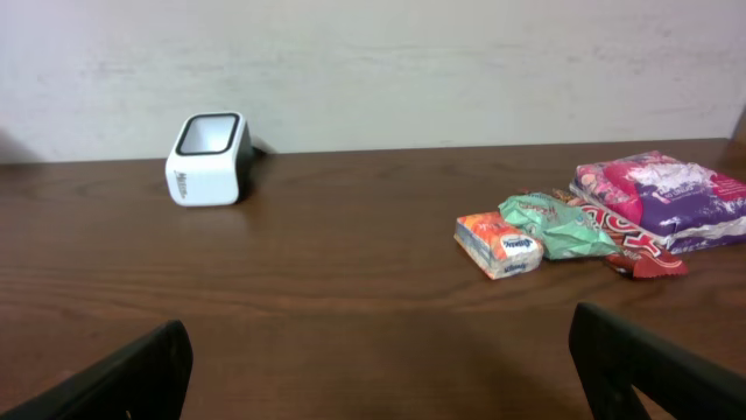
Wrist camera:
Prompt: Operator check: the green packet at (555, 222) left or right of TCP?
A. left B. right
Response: B.

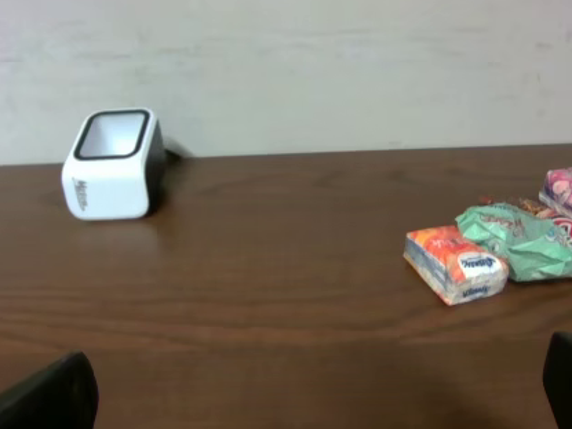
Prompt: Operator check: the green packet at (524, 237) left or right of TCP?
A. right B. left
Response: A.

